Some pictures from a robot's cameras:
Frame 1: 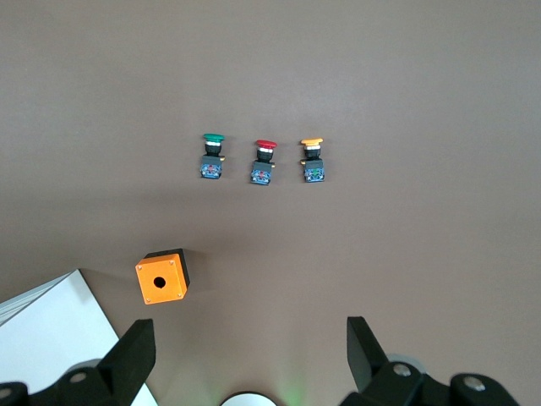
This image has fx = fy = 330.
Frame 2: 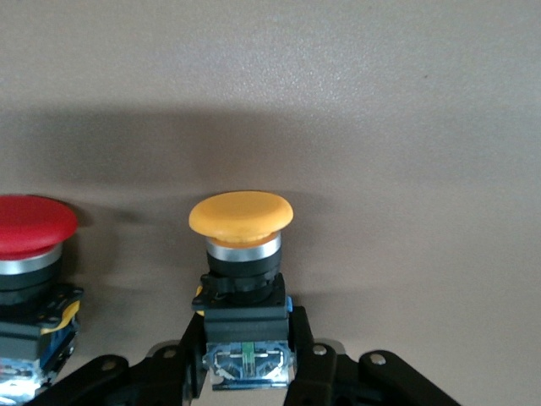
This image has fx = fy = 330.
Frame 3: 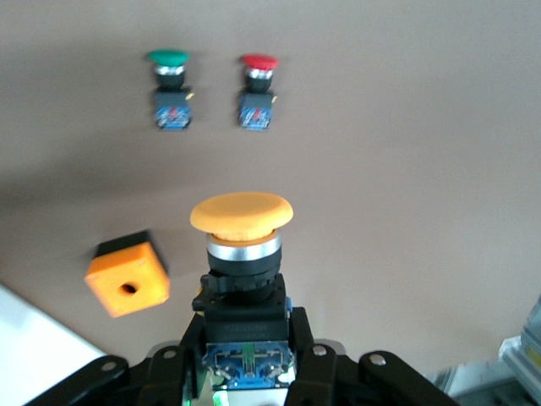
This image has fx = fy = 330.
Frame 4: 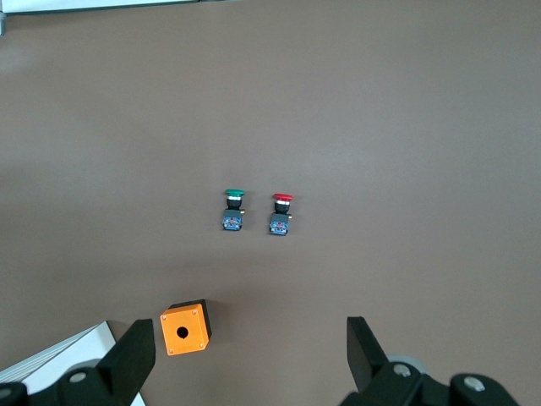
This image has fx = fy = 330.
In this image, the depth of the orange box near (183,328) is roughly 61.8 centimetres.
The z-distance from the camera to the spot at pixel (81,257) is 67.3 centimetres.
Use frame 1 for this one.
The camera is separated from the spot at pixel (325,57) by 57.6 centimetres.
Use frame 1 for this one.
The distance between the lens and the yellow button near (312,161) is 59.1 centimetres.
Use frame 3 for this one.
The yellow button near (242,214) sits 12.6 centimetres from the camera.
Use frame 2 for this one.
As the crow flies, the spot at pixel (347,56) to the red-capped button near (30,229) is 13.5 centimetres.
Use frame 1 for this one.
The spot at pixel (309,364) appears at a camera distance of 70.7 centimetres.
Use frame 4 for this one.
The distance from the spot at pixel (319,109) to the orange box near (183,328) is 49.8 centimetres.
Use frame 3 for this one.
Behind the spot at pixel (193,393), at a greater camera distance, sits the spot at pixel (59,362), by 33.4 centimetres.
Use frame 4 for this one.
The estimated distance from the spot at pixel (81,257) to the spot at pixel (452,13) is 89.0 centimetres.
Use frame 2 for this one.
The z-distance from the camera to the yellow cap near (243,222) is 12.3 centimetres.
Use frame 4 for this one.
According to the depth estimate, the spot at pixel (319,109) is 64.6 centimetres from the camera.
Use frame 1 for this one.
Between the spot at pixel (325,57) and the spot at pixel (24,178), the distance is 59.9 centimetres.
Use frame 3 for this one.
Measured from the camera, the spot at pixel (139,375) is 11.3 centimetres away.
